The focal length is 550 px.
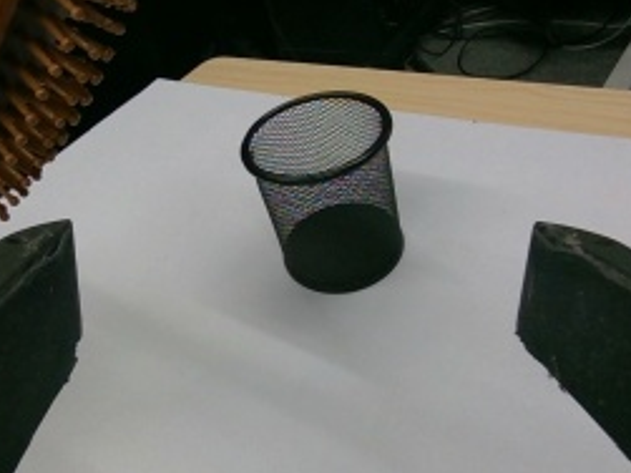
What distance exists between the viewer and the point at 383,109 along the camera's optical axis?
1.047 ft

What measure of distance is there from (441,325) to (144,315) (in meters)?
0.20

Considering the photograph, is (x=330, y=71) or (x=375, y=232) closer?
(x=375, y=232)

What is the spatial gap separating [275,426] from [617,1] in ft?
6.61

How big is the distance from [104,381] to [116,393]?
0.02 meters

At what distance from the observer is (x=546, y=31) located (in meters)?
1.75

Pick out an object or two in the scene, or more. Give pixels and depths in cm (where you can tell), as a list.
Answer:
- mesh cup (325,189)
- white sheet (245,413): 30.8 cm

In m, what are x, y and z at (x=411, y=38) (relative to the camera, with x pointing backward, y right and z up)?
(-1.832, 0.312, 0.656)

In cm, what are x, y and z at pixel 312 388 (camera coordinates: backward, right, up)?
(-31.2, -0.2, -8.5)

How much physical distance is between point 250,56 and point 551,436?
5.186ft

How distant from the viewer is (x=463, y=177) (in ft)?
1.35

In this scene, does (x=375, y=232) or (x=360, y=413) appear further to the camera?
(x=375, y=232)

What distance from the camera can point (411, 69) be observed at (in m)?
1.80

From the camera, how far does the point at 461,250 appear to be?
364 millimetres

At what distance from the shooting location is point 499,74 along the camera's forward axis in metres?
1.69

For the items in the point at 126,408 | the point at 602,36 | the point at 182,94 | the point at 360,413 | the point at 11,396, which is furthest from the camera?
the point at 602,36

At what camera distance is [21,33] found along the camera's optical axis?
0.460 ft

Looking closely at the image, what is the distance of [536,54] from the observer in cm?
172.3
